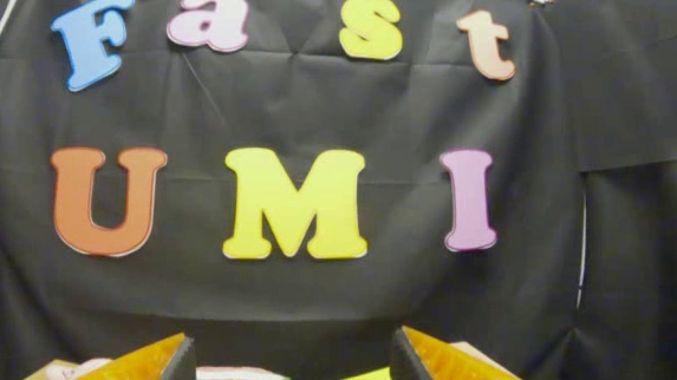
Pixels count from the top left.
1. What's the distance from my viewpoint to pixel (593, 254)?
1.017 meters
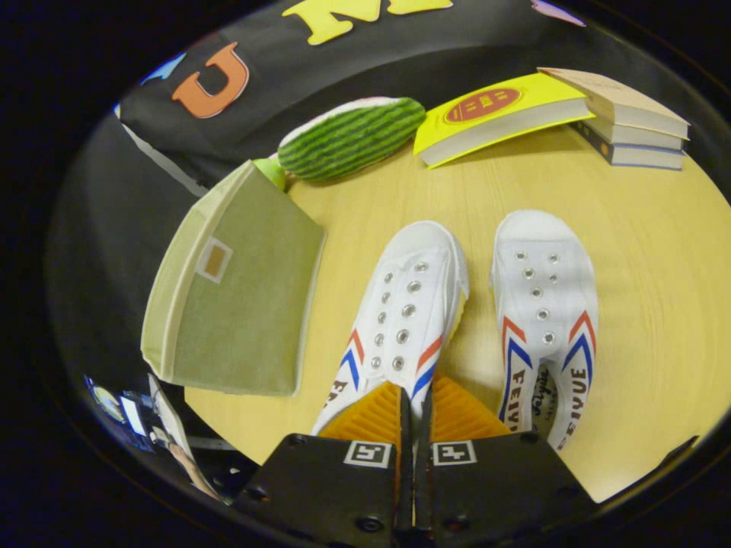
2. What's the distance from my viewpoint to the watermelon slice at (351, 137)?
0.340 meters
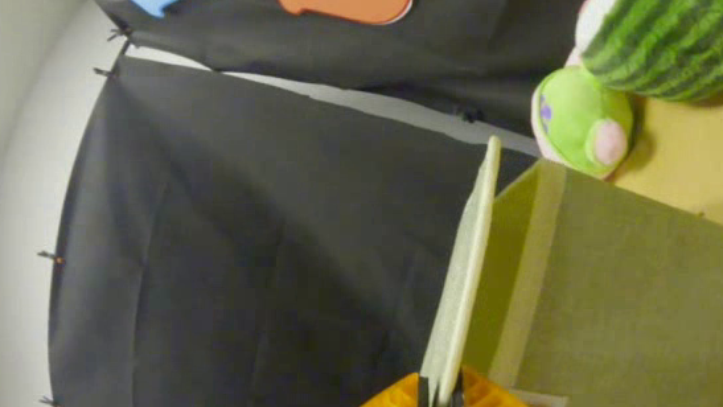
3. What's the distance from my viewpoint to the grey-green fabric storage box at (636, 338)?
0.141 meters
